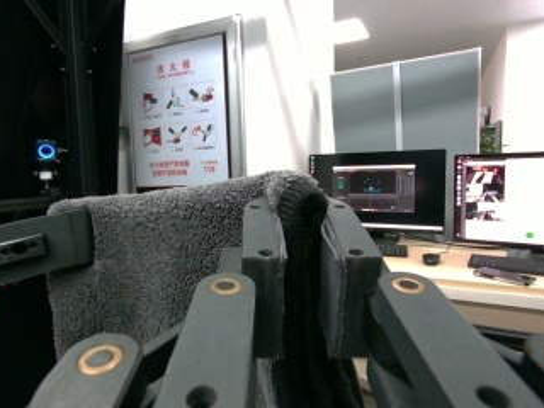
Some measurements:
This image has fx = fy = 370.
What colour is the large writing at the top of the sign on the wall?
Red.
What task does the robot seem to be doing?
Holding up or handling a towel.
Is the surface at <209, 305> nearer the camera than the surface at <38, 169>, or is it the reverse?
surface at <209, 305>
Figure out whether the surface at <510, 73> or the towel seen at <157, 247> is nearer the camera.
towel seen at <157, 247>
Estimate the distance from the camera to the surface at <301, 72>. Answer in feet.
5.8
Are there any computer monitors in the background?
Yes, on the right.
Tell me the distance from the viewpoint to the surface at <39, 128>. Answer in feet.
4.7
